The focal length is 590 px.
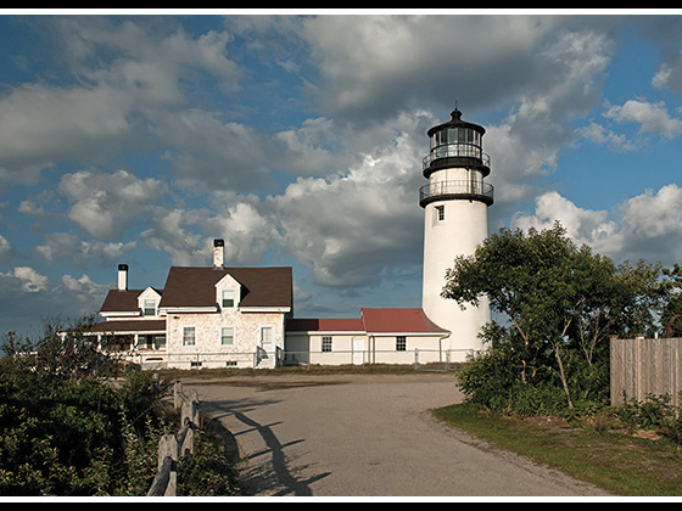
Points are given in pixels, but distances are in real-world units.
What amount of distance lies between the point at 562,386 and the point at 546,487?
7090 mm

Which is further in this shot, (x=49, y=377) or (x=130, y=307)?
(x=130, y=307)

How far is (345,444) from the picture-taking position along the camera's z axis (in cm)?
1127

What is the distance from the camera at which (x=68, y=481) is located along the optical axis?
301 inches

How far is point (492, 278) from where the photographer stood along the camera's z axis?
14703mm

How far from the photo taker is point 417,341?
122 feet

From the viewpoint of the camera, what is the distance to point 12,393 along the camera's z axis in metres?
9.31

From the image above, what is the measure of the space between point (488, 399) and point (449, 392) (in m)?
6.21

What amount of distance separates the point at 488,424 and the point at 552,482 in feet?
17.2

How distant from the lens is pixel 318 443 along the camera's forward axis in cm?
1144

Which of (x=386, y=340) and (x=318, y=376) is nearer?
(x=318, y=376)

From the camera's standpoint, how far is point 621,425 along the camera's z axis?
1211cm

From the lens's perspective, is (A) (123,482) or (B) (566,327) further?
(B) (566,327)

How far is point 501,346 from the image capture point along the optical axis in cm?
1512

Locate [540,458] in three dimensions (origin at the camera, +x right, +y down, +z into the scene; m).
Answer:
(3.31, 3.37, 9.82)

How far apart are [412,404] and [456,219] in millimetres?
20533

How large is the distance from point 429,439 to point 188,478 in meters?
5.87

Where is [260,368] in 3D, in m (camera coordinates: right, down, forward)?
(-4.68, 6.51, 34.11)

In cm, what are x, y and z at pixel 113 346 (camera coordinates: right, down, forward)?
(-598, 239, 1555)

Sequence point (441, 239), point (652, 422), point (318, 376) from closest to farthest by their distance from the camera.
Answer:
point (652, 422) < point (318, 376) < point (441, 239)

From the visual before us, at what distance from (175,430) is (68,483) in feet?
13.6

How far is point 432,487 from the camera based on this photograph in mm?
7963

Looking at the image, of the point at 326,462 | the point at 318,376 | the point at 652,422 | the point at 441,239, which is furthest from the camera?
the point at 441,239
